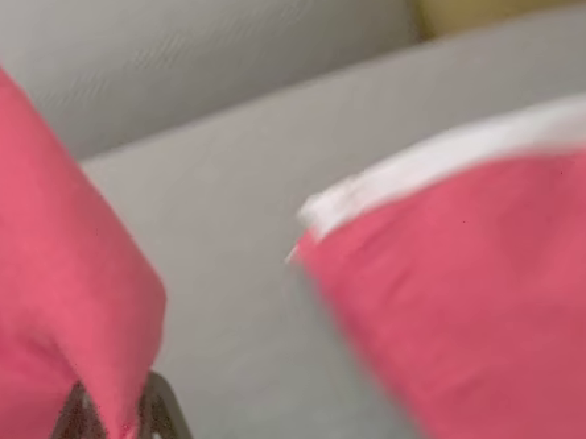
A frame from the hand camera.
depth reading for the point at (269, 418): 7.8in
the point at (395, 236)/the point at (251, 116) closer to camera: the point at (395, 236)
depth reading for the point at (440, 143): 8.8in
